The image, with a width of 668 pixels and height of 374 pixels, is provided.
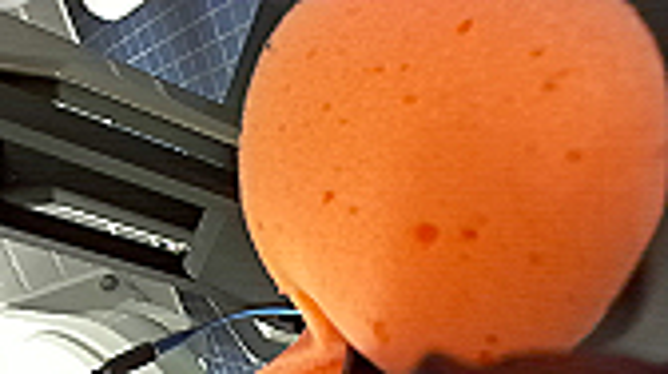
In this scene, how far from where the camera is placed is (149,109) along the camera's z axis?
218 mm

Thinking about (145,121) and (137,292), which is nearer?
(145,121)

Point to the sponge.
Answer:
[447,169]

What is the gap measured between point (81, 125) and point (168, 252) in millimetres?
108

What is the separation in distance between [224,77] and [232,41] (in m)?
0.081

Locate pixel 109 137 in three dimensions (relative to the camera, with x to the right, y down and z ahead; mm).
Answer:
(-120, -29, 193)

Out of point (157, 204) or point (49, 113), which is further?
point (157, 204)

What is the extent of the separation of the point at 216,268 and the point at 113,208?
0.326 feet

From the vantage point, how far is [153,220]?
0.901ft

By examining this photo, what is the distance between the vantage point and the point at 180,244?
0.936 feet

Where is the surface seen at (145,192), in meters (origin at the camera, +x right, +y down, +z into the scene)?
(-0.142, 0.002, 0.274)

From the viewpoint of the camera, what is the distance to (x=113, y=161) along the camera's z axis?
0.188 metres

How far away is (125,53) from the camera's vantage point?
0.919m

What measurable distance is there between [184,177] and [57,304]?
0.964m

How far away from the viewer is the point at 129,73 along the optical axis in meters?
0.219

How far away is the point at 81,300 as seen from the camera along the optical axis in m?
0.939

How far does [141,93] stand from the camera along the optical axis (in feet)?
0.705

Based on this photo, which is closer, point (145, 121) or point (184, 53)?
point (145, 121)
